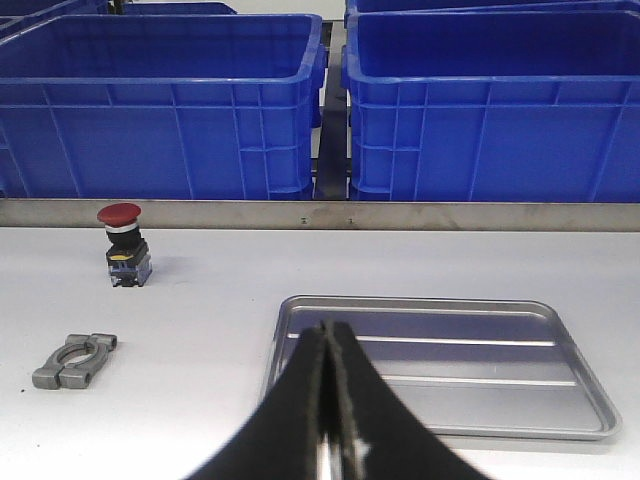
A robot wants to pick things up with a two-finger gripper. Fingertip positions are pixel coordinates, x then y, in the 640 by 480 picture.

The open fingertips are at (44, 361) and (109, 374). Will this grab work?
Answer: Yes

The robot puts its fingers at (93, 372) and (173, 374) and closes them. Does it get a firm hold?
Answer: No

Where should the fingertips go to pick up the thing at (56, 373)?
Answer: [[40, 362], [116, 365]]

